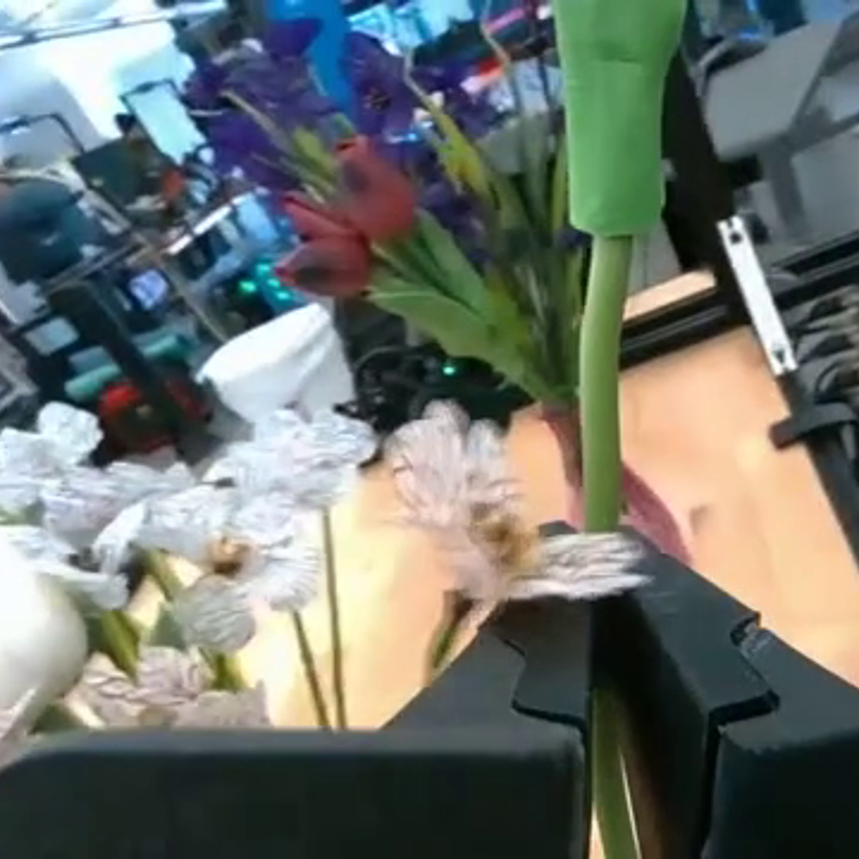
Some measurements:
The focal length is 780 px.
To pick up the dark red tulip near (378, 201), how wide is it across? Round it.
Best guess: 5cm.
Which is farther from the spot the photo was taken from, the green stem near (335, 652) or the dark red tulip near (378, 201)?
Farther: the green stem
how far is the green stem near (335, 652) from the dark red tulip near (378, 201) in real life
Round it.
About 37cm.
